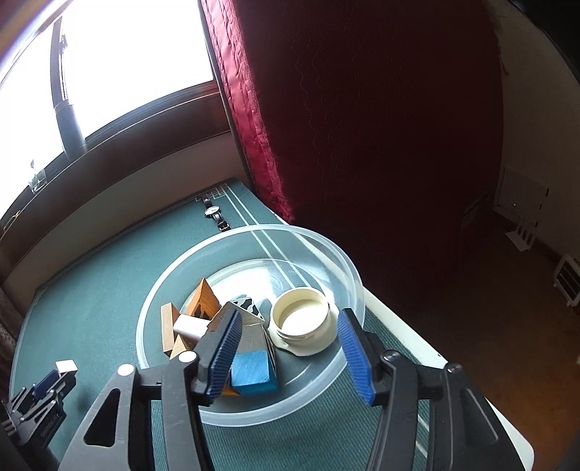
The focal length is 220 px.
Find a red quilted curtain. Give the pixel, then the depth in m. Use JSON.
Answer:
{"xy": [326, 109], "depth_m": 0.290}

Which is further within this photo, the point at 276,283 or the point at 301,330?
the point at 276,283

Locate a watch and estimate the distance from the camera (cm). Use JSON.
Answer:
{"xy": [212, 210], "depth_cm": 40.1}

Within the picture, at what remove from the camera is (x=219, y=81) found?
1.118 ft

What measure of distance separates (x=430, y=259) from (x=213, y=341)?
0.82 metres

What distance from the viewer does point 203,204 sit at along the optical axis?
0.45 metres

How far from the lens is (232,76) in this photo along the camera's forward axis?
0.29m

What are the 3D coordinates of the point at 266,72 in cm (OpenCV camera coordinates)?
(-3.6, -25.7, 23.6)

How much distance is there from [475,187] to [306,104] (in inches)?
34.01

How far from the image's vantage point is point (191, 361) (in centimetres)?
7.0

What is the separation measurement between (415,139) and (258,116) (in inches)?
13.50

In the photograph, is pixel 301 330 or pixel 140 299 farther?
pixel 140 299

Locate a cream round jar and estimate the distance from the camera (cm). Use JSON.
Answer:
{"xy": [303, 322], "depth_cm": 19.0}

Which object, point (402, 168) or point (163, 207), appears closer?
point (402, 168)

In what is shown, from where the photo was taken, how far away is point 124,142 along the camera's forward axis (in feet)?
1.20

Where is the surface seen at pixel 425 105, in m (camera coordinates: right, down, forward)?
(0.307, -0.342, 0.358)

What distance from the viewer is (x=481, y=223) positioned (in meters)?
0.94

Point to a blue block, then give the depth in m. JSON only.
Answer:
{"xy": [252, 371], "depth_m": 0.145}

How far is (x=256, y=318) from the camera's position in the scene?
166 mm

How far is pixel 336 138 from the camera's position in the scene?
32.2cm

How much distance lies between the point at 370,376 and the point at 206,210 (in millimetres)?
413
